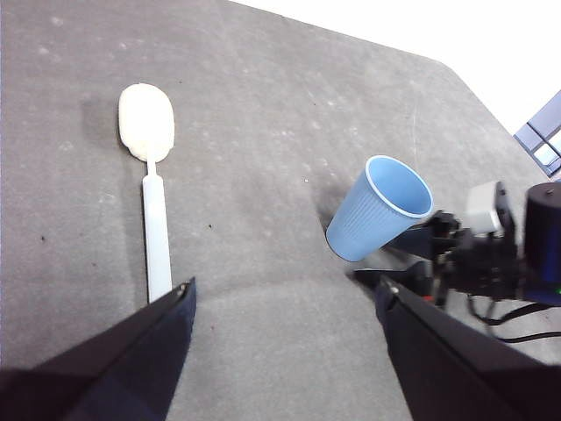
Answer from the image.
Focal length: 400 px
Operator: Compute the depth of the brush at (153,228) in camera coordinates.
A: 14.0 inches
B: 8.0 inches
Robot: A
Operator: For this image, determine the depth of the spot at (472,78).
A: 27.0 inches
B: 47.5 inches
C: 15.3 inches
D: 8.7 inches
Robot: B
Operator: Compute the depth difference, the spot at (274,174) minus the spot at (27,159).
A: 1.3 inches
B: 2.7 inches
C: 5.6 inches
Robot: C
Operator: How far apart, point to point, are the spot at (27,159) and the brush at (153,228)?
A: 5.3 inches
B: 3.5 inches
C: 2.2 inches
Robot: A
Operator: Is the spot at (135,316) located more distant from the camera compared to the spot at (281,335)?
A: No
B: Yes
Robot: A
